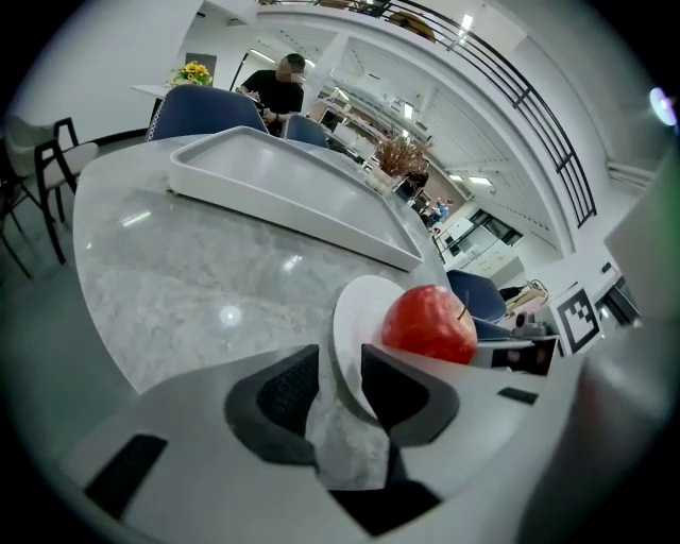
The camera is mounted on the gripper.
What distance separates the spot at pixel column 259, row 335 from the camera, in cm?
about 9.3 cm

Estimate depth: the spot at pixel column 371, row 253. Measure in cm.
about 21.9 cm

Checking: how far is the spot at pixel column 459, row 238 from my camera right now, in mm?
about 4611 mm

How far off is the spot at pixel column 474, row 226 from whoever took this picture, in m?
about 4.300 m

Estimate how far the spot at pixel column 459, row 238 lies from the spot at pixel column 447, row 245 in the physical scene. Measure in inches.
about 18.7 in

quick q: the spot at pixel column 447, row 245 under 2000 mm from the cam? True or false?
false

